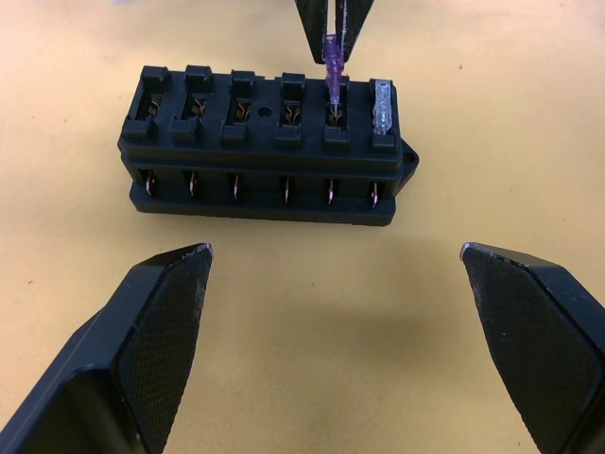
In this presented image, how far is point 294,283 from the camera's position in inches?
4.76

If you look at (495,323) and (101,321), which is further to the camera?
(495,323)

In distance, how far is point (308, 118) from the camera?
120 mm

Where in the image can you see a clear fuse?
(384, 109)

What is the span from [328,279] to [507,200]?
73 millimetres

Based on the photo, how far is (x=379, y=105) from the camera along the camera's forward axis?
0.117 m

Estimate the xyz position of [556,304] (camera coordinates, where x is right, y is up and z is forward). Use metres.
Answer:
(0.046, -0.015, 0.066)

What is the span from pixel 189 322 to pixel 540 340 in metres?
0.072

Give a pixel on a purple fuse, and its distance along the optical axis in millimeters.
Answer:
[333, 71], 109 millimeters

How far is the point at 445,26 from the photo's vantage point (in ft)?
0.597

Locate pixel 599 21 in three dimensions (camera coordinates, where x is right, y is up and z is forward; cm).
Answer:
(15.2, 10.2, 18.6)

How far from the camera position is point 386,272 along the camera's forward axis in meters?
0.122

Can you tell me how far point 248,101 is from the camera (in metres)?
0.126

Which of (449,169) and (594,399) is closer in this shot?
(594,399)

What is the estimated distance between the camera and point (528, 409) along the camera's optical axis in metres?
0.073

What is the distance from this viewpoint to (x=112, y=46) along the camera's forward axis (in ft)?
0.561

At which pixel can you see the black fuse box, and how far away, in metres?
[264, 152], 0.113 metres

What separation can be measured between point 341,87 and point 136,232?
86 millimetres

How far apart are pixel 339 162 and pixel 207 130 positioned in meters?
0.043
